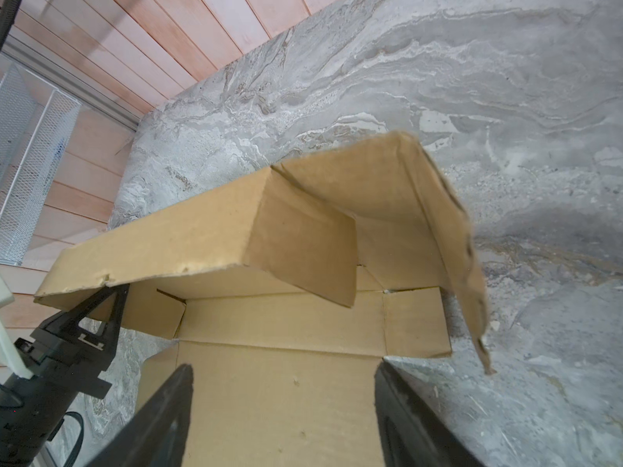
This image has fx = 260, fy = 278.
[request] What's the z-distance of the point at (321, 128) from the camera?
[reply] 12.4 in
[request] Please report the distance between the lens and the point at (569, 77).
[reply] 8.3 in
[request] Is the separation between the point at (90, 385) and the camera under 4 in?
[reply] No
[request] Can you tell how far the point at (559, 316) is from the camera?
[reply] 7.1 in
[request] Depth check: is the point at (448, 95) in front of the point at (349, 407) from the camera's point of view?
[reply] No
[request] distance from the point at (547, 62) to the point at (90, 385)?
[reply] 17.9 in
[request] Depth reading at the point at (547, 62)?
[reply] 8.6 in
[request] If you stretched a string from the point at (321, 128) straight to the point at (349, 407), how long would it be?
[reply] 10.5 in
